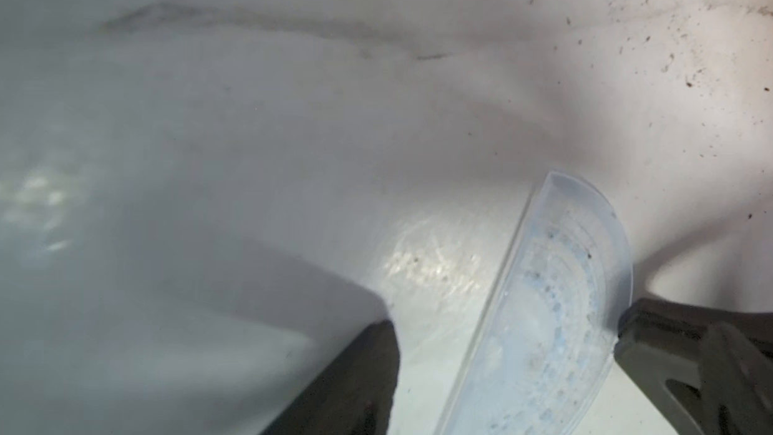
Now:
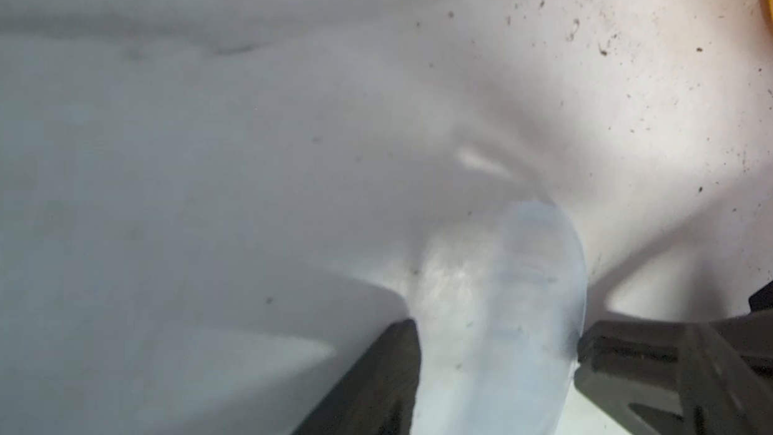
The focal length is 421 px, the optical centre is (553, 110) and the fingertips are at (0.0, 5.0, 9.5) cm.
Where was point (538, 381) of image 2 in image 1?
[581, 350]
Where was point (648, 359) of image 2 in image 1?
[687, 337]
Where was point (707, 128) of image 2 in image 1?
[763, 161]
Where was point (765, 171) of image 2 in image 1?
out of view
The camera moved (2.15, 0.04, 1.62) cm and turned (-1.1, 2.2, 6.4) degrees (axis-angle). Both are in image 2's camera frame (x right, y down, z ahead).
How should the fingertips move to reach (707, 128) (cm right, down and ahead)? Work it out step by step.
Same point in image 1: (763, 161)
Lens distortion: small
Corrected for the turn = (763, 161) rotated by (1.1, -2.2, -6.4) degrees = (747, 130)
Parallax in x = 747 - 707 = 40 px
Pixels from centre = 747 - 553 = 194 px
Depth = (focal length * move right - pixels from centre * move ahead) / parallax = (421 * 2.15 - 194 * 1.62) / 40 = (905.15 - 314.28) / 40 = 590.87 / 40 = 14.8 cm
Right of the camera = (x - centre x) * depth / focal length = (707 - 553) * 14.8 / 421 = 5.4 cm
Down from the camera = (y - centre y) * depth / focal length = (128 - 110) * 14.8 / 421 = 0.6 cm
From the fingertips = (right, down, depth) - fingertips = (5.4, 0.6, 14.8) - (0.0, 5.0, 9.5) = (5.4, -4.4, 5.3) cm
If I closed now, would that point be between the fingertips? no
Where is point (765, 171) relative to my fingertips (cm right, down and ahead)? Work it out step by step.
Same point in image 1: out of view, so can't triangulate
Estimated depth ≈ 18.2 cm
Right of the camera = (x - centre x) * depth / focal length = (765 - 553) * 18.2 / 421 = 9.2 cm
Down from the camera = (y - centre y) * depth / focal length = (171 - 110) * 18.2 / 421 = 2.6 cm
From the fingertips = (right, down, depth) - fingertips = (9.2, 2.6, 18.2) - (0.0, 5.0, 9.5) = (9.2, -2.4, 8.7) cm
If I closed now, would that point be between the fingertips? no
